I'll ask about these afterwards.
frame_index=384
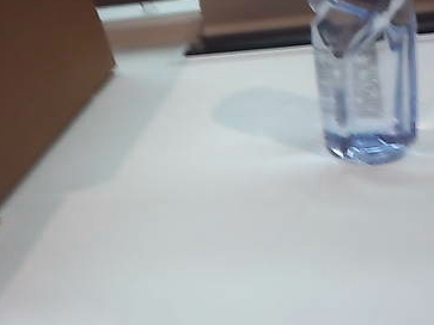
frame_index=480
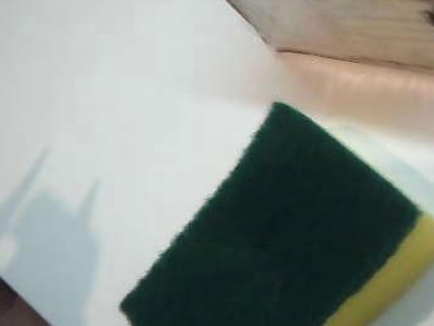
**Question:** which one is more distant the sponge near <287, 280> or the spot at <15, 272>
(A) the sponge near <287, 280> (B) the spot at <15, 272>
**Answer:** B

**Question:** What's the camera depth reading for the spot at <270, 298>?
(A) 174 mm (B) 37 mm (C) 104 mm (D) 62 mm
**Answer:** A

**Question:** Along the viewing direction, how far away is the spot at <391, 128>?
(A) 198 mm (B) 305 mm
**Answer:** A

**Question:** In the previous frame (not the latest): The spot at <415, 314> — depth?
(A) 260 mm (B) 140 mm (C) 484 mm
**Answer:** A

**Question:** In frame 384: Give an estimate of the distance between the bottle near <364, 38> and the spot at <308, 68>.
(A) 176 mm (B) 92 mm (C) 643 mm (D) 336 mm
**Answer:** A

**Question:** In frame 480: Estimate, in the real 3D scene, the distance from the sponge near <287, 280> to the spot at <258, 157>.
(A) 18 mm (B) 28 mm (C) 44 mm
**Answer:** C

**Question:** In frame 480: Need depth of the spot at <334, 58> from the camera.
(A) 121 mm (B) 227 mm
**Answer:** B

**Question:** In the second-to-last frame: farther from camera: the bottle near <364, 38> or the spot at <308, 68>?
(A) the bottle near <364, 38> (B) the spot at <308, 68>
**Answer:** B

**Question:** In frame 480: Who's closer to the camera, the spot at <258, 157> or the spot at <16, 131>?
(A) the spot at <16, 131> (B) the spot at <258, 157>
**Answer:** B

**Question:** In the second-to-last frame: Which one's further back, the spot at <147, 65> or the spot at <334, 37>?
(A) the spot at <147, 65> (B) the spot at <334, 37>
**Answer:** A

